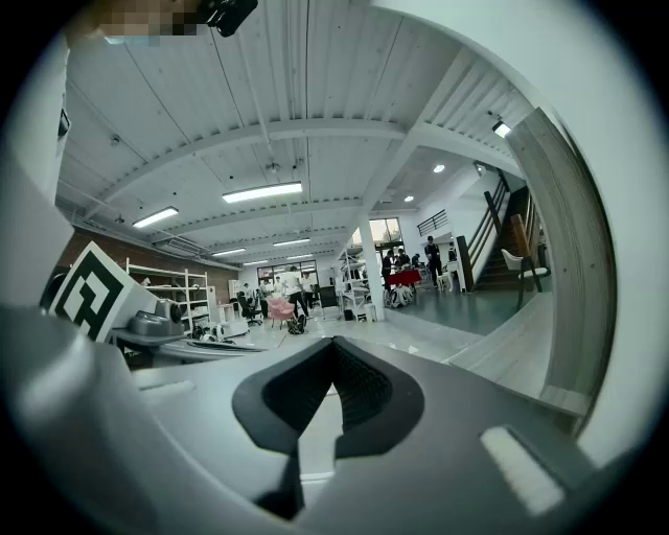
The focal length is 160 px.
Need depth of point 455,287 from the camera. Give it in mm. Around 3331 mm.
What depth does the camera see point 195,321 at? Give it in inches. Around 141.2 in.
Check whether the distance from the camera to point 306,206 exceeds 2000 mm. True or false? True.
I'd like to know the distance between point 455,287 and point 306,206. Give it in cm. Around 402.9 cm.
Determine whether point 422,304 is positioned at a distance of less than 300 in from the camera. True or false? True.
